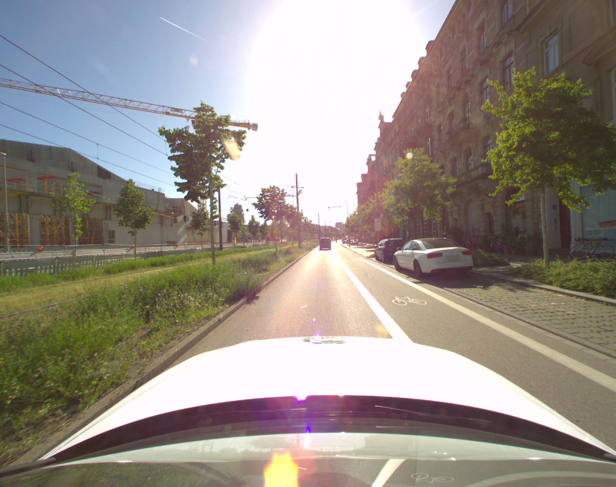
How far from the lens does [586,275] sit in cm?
570

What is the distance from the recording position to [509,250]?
1424 centimetres

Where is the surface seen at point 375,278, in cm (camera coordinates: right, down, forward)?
(262, 133, 983)

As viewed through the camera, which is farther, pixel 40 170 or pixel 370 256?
pixel 40 170

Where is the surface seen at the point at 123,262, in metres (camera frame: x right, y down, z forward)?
(-11.06, 1.11, 16.20)

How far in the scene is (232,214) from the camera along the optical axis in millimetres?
38072

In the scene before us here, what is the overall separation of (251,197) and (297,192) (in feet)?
19.4

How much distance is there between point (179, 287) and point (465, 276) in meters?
8.89

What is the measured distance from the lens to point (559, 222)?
490 inches

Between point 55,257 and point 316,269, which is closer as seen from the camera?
point 316,269

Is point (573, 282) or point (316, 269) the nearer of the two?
point (573, 282)

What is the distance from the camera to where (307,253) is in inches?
1091

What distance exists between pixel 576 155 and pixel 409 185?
9693 mm

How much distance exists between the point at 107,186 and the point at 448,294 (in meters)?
45.7

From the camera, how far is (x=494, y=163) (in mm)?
8033

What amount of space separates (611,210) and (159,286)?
16.2 meters

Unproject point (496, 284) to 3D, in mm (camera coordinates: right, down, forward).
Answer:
(5535, 1176, 7305)

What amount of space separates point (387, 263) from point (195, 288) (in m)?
11.8

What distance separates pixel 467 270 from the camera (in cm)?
937

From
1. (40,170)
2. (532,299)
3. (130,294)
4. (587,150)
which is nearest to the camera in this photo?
(130,294)

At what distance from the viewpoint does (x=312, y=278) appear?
10249 millimetres

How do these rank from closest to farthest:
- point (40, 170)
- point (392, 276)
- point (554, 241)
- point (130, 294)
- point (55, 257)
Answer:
point (130, 294) < point (392, 276) < point (554, 241) < point (55, 257) < point (40, 170)

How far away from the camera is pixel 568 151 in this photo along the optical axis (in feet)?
20.5
